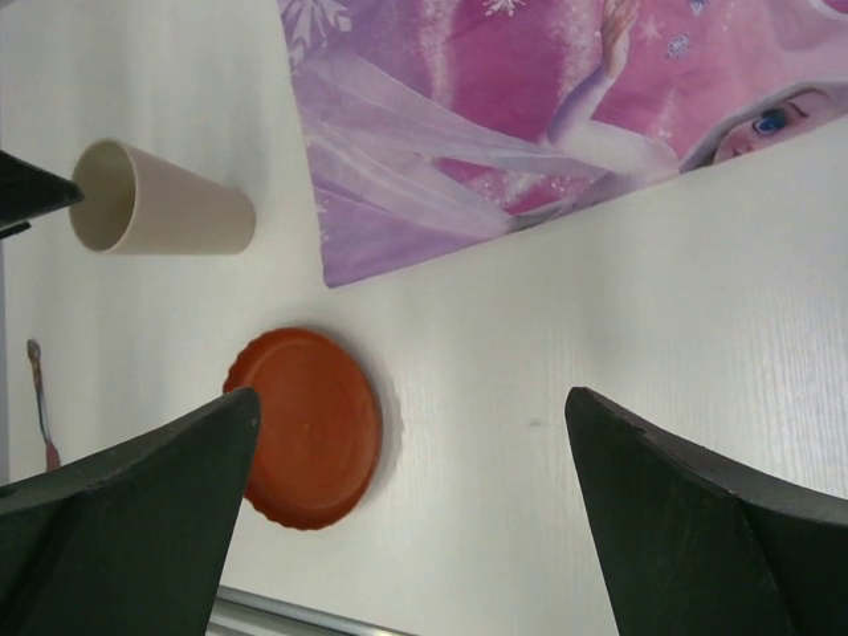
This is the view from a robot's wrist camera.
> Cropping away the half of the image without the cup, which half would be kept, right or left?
left
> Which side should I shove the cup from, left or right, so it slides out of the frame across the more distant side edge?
left
